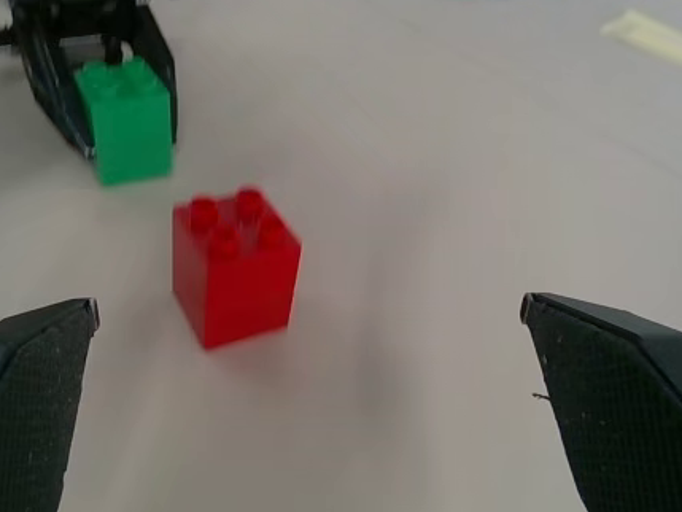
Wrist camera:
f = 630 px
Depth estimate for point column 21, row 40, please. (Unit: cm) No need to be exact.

26

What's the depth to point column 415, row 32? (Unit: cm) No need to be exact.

45

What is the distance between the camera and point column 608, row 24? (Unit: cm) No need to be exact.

54

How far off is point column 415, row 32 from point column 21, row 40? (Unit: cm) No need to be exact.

28

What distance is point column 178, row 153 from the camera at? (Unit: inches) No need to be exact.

11

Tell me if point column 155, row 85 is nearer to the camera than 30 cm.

Yes.

